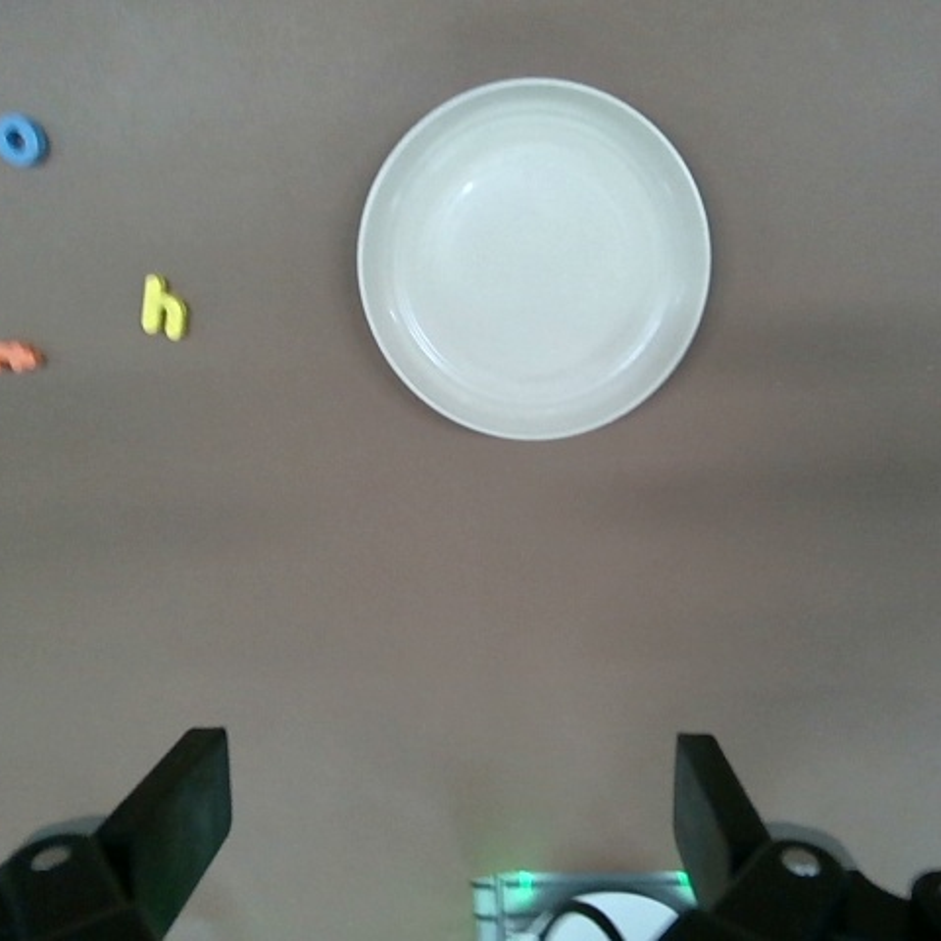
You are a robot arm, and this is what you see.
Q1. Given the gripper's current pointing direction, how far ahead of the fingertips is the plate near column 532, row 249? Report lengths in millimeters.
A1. 297 millimeters forward.

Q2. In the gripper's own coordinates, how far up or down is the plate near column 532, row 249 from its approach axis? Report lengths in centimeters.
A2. It's 15.6 centimeters up.

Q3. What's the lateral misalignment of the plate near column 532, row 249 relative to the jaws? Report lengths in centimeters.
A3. It comes to 2.7 centimeters right.

